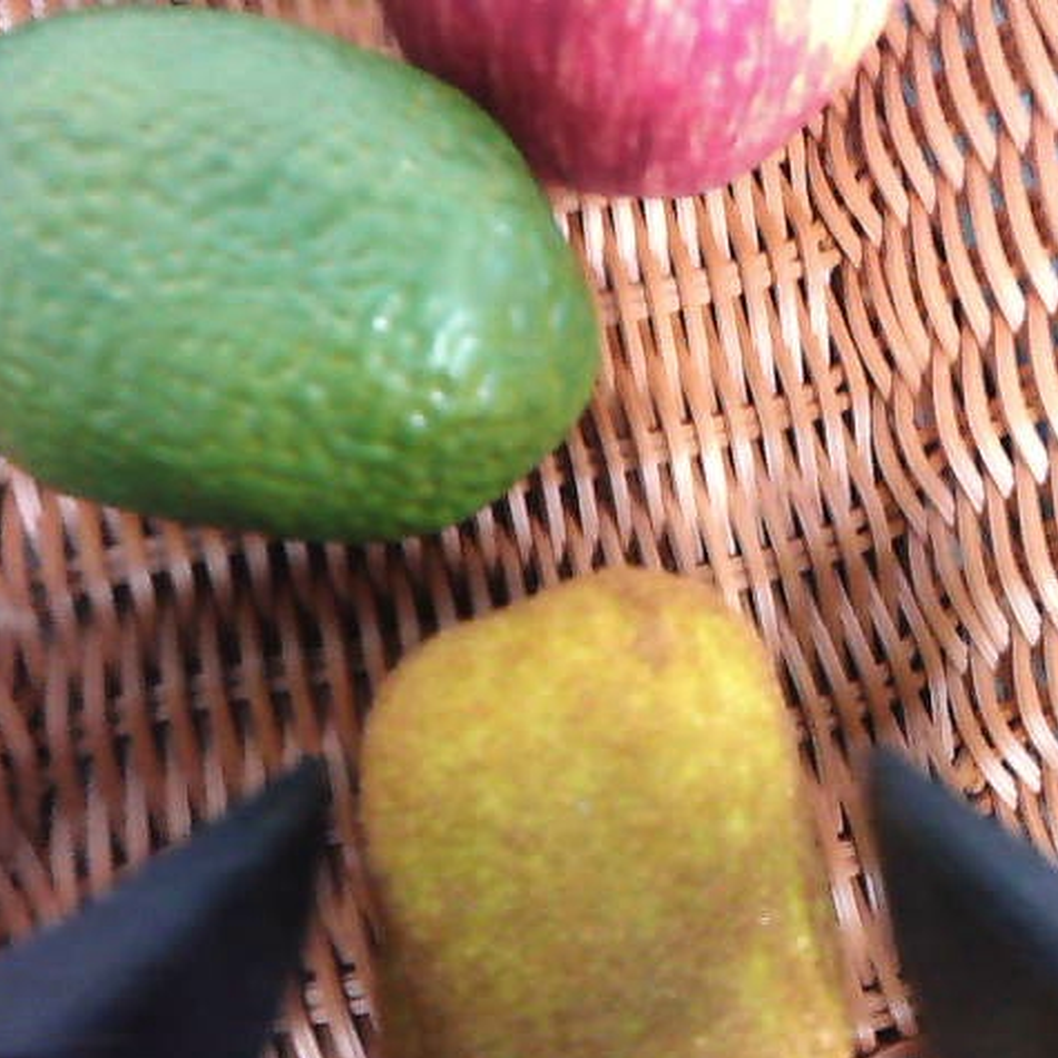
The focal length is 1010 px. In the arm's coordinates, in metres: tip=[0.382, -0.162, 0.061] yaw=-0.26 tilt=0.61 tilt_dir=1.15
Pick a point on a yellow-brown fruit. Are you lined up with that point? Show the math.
Yellow-brown fruit: at (598, 823)
Where the gripper would land if it went straight down: (608, 779)
Error right in the image ≈ -0.003 m
Error up in the image ≈ -0.004 m
Image right, in the arm's axes = (cos(yaw), sin(yaw)) = (cos(-0.26), sin(-0.26)) = (0.966, -0.257)
Image up, in the arm's axes = (-sin(yaw), cos(yaw)) = (0.257, 0.966)
Move = error right × image right + error up × image up = -0.003 × (0.966, -0.257) + (-0.004) × (0.257, 0.966) = (-0.004, -0.003) m
Goal = tip + move = (0.382, -0.162) + (-0.004, -0.003) = (0.378, -0.165) m
Distance to move = √((-0.004)² + (-0.003)²) = 0.005 m
Lined up (within 0.02 m)? 0.005 < 0.02, so yes
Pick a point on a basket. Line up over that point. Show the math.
Basket: at (1032, 446)
Where the gripper would land if it went straight down: (608, 779)
Error right in the image ≈ 0.059 m
Error up in the image ≈ 0.045 m
Image right, in the arm's axes = (cos(yaw), sin(yaw)) = (cos(-0.26), sin(-0.26)) = (0.966, -0.257)
Image up, in the arm's axes = (-sin(yaw), cos(yaw)) = (0.257, 0.966)
Move = error right × image right + error up × image up = 0.059 × (0.966, -0.257) + 0.045 × (0.257, 0.966) = (0.069, 0.028) m
Goal = tip + move = (0.382, -0.162) + (0.069, 0.028) = (0.451, -0.134) m
Distance to move = √(0.069² + 0.028²) = 0.074 m
Lined up before moving (within 0.02 m)? 0.074 ≥ 0.02, so no
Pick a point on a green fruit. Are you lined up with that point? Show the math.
Green fruit: at (226, 270)
Where the gripper would land if it went straight down: (608, 779)
Error right in the image ≈ -0.041 m
Error up in the image ≈ 0.049 m
Image right, in the arm's axes = (cos(yaw), sin(yaw)) = (cos(-0.26), sin(-0.26)) = (0.966, -0.257)
Image up, in the arm's axes = (-sin(yaw), cos(yaw)) = (0.257, 0.966)
Move = error right × image right + error up × image up = -0.041 × (0.966, -0.257) + 0.049 × (0.257, 0.966) = (-0.027, 0.058) m
Goal = tip + move = (0.382, -0.162) + (-0.027, 0.058) = (0.355, -0.104) m
Distance to move = √((-0.027)² + 0.058²) = 0.064 m
Lined up (within 0.02 m)? 0.064 ≥ 0.02, so no
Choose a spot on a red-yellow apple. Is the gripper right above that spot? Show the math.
Red-yellow apple: at (640, 79)
Where the gripper would land if it went straight down: (608, 779)
Error right in the image ≈ 0.001 m
Error up in the image ≈ 0.077 m
Image right, in the arm's axes = (cos(yaw), sin(yaw)) = (cos(-0.26), sin(-0.26)) = (0.966, -0.257)
Image up, in the arm's axes = (-sin(yaw), cos(yaw)) = (0.257, 0.966)
Move = error right × image right + error up × image up = 0.001 × (0.966, -0.257) + 0.077 × (0.257, 0.966) = (0.021, 0.074) m
Goal = tip + move = (0.382, -0.162) + (0.021, 0.074) = (0.403, -0.088) m
Distance to move = √(0.021² + 0.074²) = 0.077 m
Lined up (within 0.02 m)? 0.077 ≥ 0.02, so no
